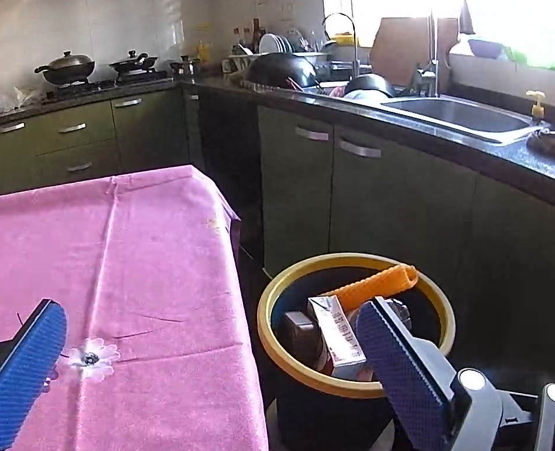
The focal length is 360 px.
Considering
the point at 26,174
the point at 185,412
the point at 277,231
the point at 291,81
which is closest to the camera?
the point at 185,412

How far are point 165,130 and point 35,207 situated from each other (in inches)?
58.00

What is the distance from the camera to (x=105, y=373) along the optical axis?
10.18 inches

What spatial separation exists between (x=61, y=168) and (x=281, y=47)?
133.9 centimetres

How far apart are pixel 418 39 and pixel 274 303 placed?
1.06m

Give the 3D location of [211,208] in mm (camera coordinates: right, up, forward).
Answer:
(-98, 25, 534)

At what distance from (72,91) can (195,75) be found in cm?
74.7

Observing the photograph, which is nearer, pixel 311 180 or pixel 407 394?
pixel 407 394

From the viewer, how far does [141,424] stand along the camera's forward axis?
221 mm

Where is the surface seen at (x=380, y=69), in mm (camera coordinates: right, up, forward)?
(414, 576, 1252)

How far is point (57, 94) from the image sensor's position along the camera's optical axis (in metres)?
1.70

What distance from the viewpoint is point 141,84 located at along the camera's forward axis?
1.80m

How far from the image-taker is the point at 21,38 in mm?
1645

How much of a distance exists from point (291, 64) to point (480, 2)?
75.0 cm

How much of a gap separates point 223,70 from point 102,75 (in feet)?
2.65

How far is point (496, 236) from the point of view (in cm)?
53.7

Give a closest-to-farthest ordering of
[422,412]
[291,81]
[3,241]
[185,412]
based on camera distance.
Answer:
[422,412]
[185,412]
[3,241]
[291,81]

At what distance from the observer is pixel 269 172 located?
1.24 meters

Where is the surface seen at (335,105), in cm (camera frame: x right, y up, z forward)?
(15.3, 29.2, 85.8)

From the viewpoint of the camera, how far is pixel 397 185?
72.9cm

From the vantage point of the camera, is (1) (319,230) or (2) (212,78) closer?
(1) (319,230)

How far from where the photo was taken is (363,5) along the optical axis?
139.5 cm

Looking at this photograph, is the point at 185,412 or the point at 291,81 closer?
the point at 185,412
